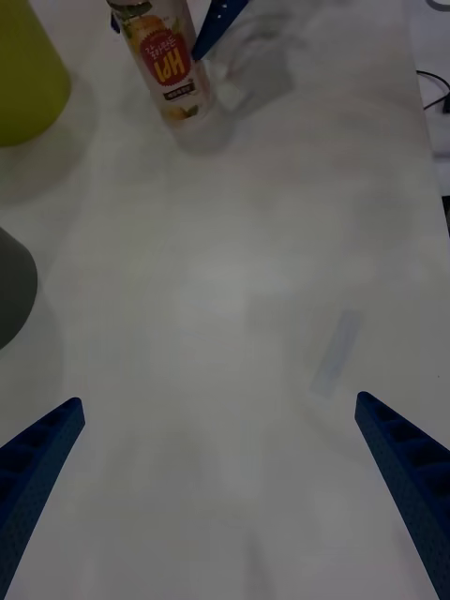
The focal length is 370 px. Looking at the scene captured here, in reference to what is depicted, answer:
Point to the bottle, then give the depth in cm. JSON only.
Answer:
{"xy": [169, 56], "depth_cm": 35.3}

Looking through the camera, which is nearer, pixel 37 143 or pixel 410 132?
pixel 410 132

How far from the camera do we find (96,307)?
398mm

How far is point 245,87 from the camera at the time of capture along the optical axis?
0.44 m

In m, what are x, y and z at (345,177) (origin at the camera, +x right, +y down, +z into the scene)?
(0.126, -0.129, 0.380)

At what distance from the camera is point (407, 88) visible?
39.5cm

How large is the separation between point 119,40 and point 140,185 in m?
0.26

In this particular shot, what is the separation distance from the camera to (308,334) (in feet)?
1.12

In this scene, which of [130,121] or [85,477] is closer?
[85,477]

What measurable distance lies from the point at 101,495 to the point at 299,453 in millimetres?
182

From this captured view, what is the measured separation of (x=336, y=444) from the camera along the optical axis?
30.7cm

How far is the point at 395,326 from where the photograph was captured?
32.7cm

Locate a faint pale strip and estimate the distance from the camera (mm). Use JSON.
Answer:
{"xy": [336, 351], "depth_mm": 331}

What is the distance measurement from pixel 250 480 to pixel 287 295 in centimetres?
16.8

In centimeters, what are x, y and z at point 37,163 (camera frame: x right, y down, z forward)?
(-24.8, -18.5, 48.9)

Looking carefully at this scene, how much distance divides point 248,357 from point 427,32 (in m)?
1.59

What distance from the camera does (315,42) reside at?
44.0 centimetres

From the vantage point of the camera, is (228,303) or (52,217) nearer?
(228,303)

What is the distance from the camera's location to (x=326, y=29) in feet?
1.45
